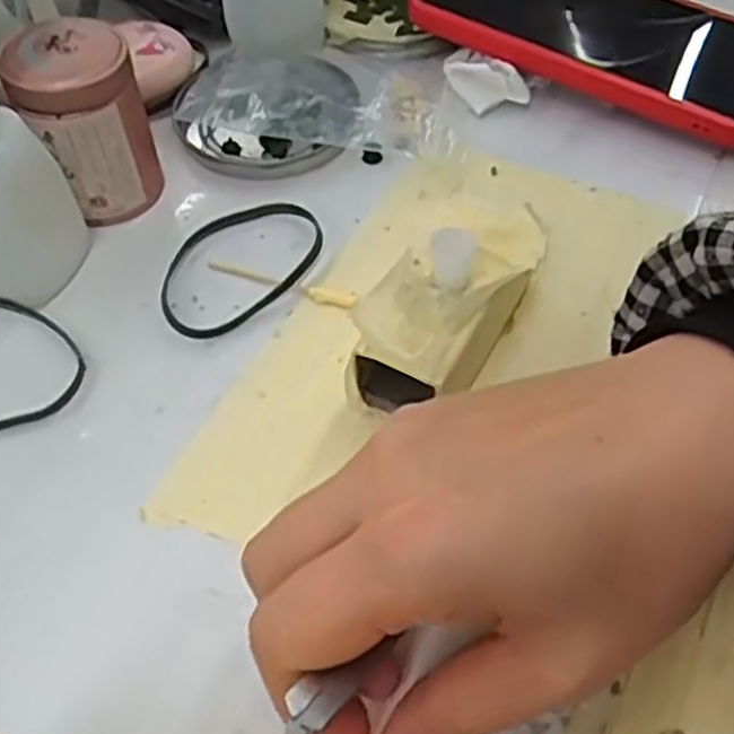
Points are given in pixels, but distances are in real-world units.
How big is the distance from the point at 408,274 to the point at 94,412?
0.369 feet

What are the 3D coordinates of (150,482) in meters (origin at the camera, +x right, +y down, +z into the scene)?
(-0.067, 0.036, 0.278)

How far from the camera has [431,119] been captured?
36.5 cm

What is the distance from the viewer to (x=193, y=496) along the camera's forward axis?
0.896 feet

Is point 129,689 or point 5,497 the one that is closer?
point 129,689

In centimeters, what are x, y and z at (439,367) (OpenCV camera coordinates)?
(2.2, 0.0, 25.8)

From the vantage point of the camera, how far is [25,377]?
30.2 cm

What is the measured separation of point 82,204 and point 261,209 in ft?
0.221

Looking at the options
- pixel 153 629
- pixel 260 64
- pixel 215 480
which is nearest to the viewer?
pixel 153 629

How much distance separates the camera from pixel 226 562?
25.9 cm

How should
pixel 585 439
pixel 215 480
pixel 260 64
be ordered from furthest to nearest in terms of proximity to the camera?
pixel 260 64 → pixel 215 480 → pixel 585 439

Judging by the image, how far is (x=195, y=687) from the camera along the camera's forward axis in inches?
9.48

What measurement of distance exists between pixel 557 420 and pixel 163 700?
0.130 m

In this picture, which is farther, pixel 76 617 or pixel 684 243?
pixel 76 617

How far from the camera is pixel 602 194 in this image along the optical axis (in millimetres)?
347

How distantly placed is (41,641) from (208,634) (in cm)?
4.5

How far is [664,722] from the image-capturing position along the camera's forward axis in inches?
8.96

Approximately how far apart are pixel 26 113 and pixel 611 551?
0.806 feet

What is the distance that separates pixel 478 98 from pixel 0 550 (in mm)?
261

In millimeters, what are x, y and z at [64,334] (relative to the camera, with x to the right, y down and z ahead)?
(-105, -12, 312)

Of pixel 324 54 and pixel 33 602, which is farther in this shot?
pixel 324 54

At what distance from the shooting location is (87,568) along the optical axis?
26.1 centimetres

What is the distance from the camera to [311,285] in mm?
323
